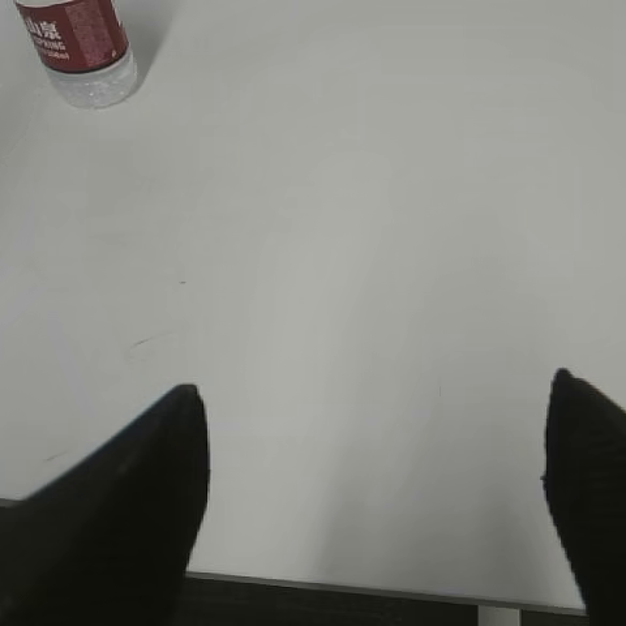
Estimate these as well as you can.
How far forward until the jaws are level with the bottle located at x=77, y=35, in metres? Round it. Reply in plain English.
For the fingertips to be even with the bottle located at x=77, y=35, the arm must advance 0.36 metres.
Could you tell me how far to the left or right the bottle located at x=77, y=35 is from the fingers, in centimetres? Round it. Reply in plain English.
For the fingers to line up with the bottle located at x=77, y=35, the hand should shift 19 centimetres left.
